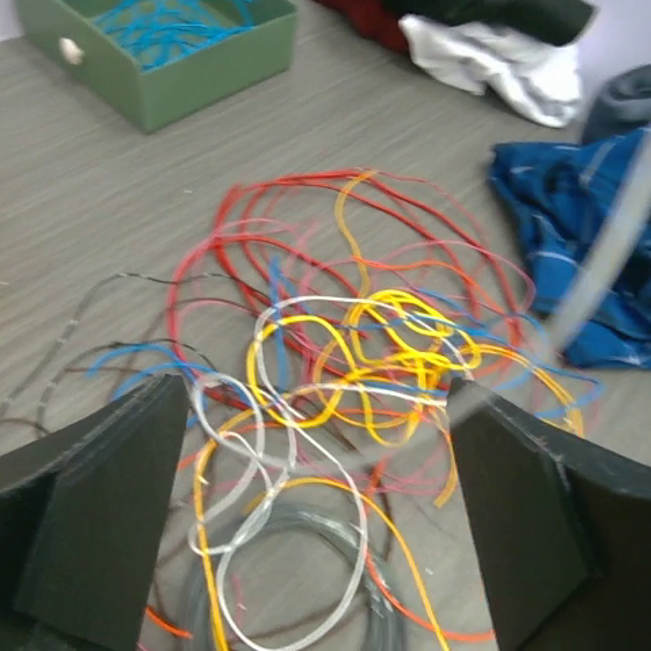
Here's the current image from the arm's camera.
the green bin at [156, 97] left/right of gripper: left
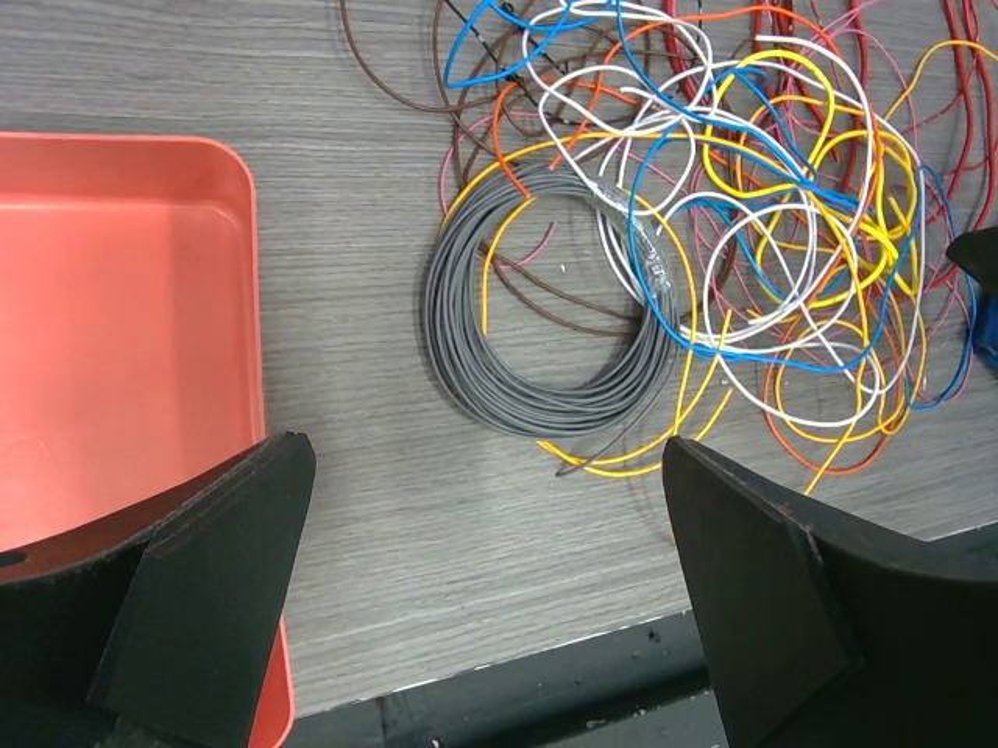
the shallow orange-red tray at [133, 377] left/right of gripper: left
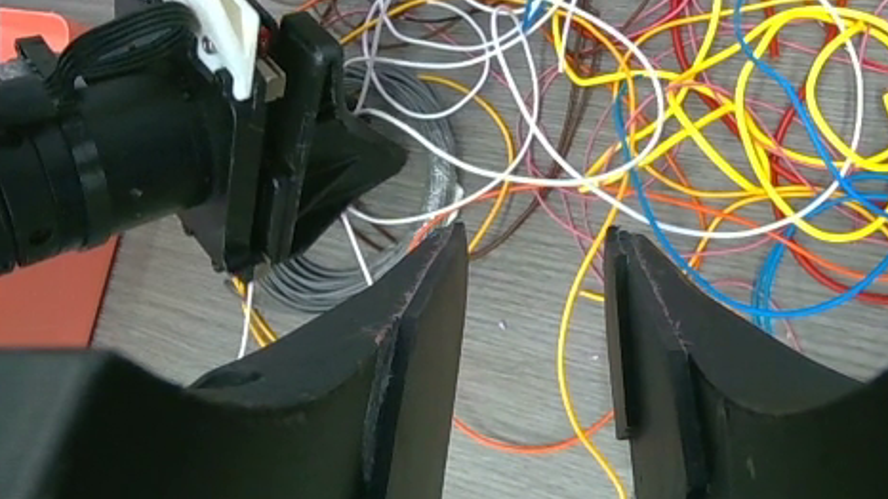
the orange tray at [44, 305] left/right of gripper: left
